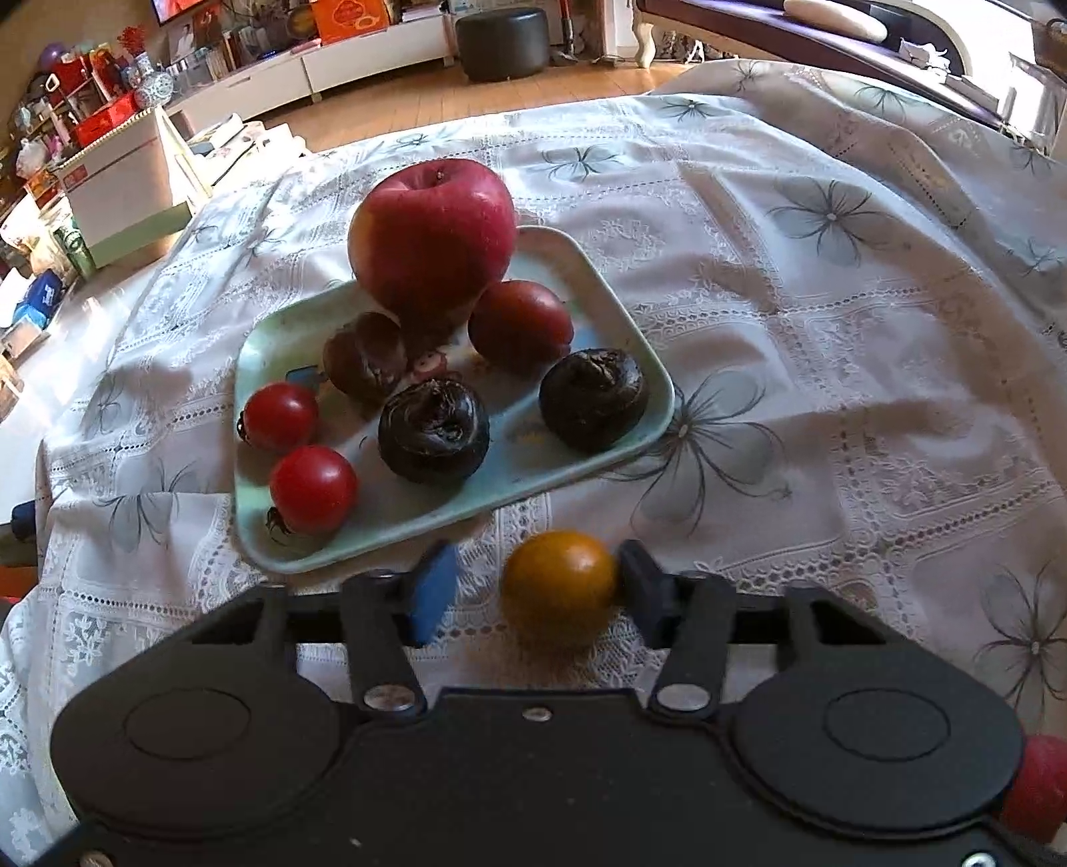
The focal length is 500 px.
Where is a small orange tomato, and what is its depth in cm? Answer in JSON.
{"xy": [558, 587], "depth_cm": 12.8}
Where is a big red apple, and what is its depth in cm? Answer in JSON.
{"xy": [432, 233], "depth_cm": 17.9}
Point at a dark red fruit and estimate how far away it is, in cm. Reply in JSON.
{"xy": [522, 325], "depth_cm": 19.3}
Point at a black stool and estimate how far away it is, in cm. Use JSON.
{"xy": [501, 40], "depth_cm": 150.0}
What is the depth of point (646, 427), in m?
0.185
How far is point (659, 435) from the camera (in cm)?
18.1
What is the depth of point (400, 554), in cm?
17.1
